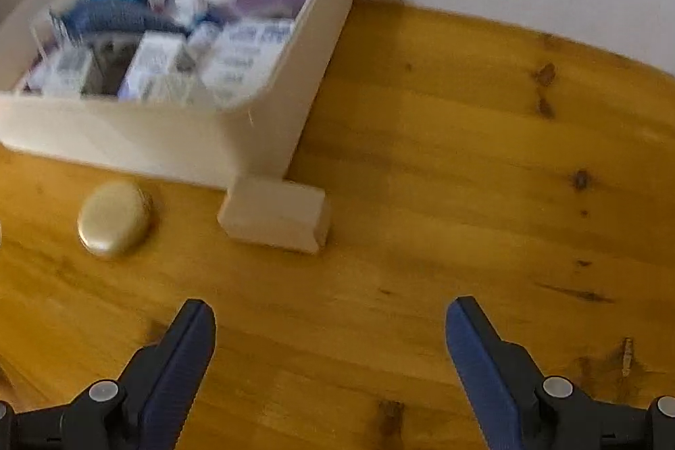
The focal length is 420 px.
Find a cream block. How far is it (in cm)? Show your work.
Location: (275, 223)
Edges: (222, 203), (329, 222)
Apparent size = sqrt((329 - 222)^2 + (222 - 203)^2) = 109 px
Physical size ≈ 5.8 cm
Depth = focal length * physical size / apparent size = 420 * 5.8 / 109 = 22.3 cm
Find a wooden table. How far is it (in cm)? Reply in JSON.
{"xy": [461, 226], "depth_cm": 22.9}
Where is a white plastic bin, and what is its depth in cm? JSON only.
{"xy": [123, 131], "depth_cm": 22.4}
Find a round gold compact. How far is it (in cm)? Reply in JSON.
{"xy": [115, 219], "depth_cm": 24.2}
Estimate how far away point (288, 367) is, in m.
0.20
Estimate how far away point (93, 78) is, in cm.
26.5
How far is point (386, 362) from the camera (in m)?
0.19
